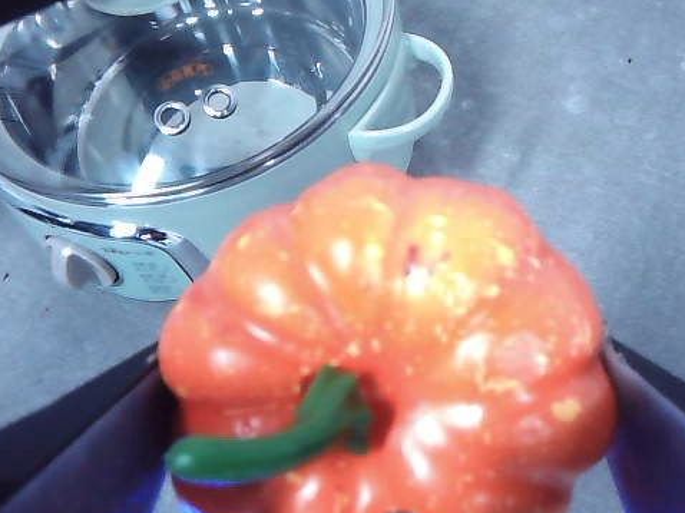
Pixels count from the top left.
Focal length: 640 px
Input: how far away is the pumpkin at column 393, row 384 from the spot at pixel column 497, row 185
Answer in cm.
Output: 34.8
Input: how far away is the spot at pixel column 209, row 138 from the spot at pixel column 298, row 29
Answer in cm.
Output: 9.8
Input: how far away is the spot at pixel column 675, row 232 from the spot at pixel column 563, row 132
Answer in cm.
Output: 10.1
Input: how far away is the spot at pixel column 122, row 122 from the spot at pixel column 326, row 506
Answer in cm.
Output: 40.5
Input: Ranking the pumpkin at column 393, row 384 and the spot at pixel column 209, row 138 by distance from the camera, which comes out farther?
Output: spot at pixel column 209, row 138
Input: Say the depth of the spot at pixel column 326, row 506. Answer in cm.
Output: 9.8
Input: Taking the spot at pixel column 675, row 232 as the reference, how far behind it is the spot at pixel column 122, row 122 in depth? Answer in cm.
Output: 6.1
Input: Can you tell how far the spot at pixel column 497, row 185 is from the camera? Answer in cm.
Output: 42.9
